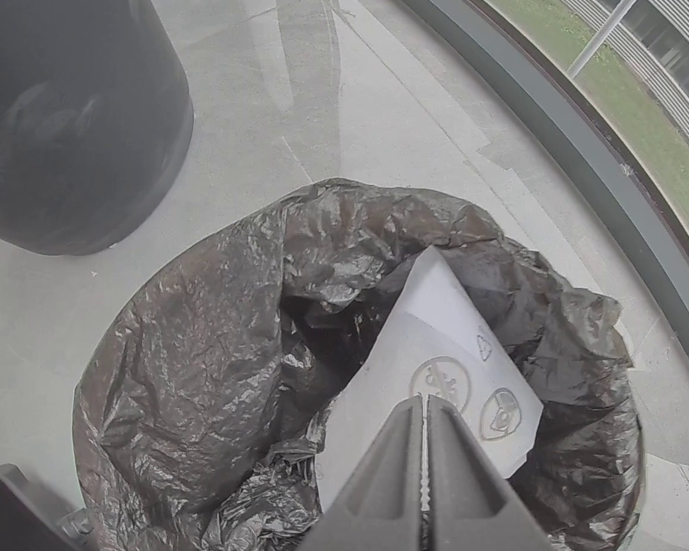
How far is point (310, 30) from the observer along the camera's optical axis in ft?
1.382

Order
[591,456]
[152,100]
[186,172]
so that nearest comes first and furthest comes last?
[591,456] < [152,100] < [186,172]

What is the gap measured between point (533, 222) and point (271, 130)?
14.50 inches

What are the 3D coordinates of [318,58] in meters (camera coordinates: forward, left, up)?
(0.408, 0.054, 0.321)

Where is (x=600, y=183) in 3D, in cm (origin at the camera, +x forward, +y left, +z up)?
(31.4, -34.0, 11.8)

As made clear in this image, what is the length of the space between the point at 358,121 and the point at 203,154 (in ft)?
0.690

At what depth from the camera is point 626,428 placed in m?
0.089

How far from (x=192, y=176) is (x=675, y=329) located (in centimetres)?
72.8

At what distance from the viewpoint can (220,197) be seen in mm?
374

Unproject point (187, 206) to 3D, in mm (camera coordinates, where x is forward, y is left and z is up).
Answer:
(374, 198, 80)

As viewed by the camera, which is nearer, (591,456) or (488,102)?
(591,456)

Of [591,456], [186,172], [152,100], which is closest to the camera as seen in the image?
[591,456]

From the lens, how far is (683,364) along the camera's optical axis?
0.298m

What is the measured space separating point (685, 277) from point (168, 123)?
71.7 cm

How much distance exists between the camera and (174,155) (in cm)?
35.4

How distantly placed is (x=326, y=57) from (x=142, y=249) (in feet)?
1.205

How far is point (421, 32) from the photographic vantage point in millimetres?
411

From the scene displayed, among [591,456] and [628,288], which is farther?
[628,288]

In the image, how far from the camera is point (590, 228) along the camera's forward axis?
343mm

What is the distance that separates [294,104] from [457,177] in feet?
0.800

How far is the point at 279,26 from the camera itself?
0.426 metres

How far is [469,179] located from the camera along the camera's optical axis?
0.365 m
